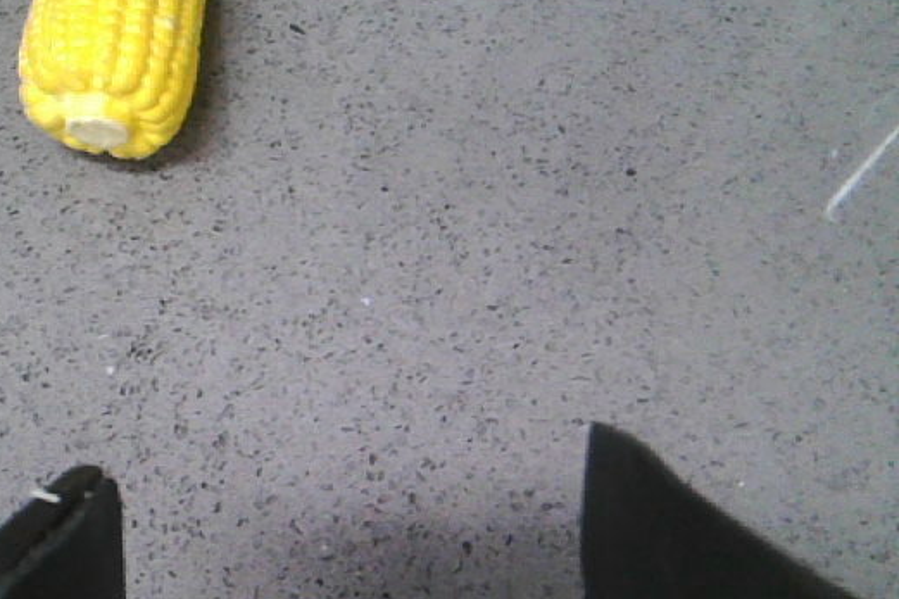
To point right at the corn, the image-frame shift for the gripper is up.
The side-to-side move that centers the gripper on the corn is 6.9 centimeters left.
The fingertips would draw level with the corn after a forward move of 15.1 centimeters.
